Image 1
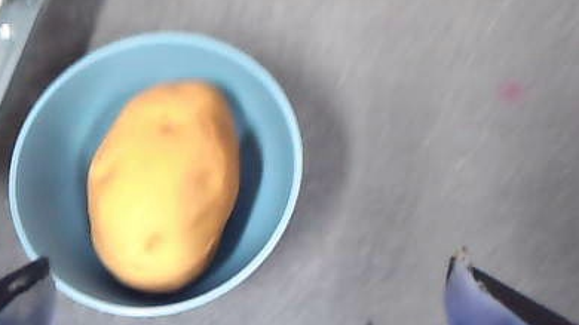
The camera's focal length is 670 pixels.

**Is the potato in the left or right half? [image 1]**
Left.

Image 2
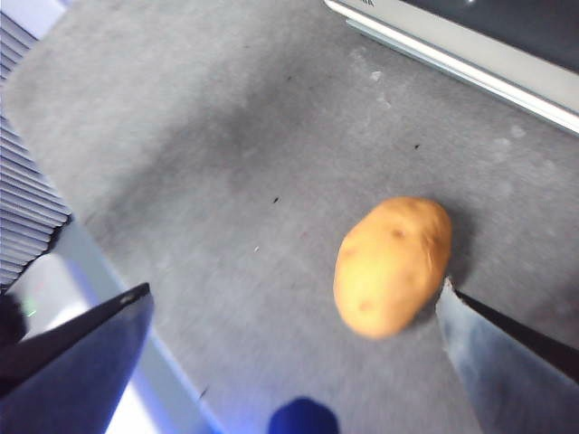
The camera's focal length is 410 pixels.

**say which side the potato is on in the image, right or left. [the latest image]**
Right.

